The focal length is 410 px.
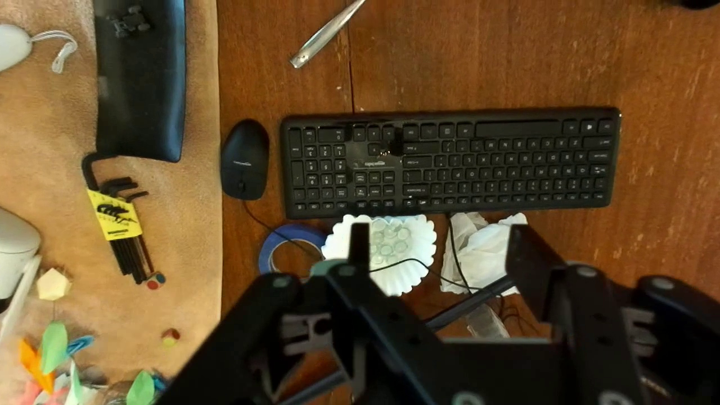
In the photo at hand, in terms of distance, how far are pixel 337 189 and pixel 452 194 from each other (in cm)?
15.7

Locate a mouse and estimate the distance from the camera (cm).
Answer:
(245, 161), 53.0 cm

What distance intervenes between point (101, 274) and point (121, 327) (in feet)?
0.305

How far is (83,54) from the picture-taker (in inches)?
19.39

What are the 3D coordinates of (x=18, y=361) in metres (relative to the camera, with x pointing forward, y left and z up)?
(0.632, 0.526, -0.241)

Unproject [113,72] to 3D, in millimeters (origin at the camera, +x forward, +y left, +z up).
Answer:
(486, 293, 155)

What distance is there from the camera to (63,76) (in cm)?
49.9

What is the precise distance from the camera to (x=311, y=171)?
547mm

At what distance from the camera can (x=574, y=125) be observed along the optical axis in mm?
541

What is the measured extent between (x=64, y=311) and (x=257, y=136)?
0.405m

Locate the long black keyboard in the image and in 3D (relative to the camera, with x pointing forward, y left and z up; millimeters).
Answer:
(450, 161), at (549, -117, 57)

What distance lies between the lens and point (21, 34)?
471mm

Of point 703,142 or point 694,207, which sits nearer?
point 703,142

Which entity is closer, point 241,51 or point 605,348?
point 605,348

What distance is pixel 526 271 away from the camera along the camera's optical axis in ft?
0.489

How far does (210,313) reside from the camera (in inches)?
25.07

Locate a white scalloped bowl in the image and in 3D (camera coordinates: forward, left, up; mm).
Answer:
[404,268], at (573, -58, -90)

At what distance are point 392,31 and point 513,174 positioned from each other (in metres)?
0.245

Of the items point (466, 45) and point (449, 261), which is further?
point (449, 261)

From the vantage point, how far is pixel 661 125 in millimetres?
565
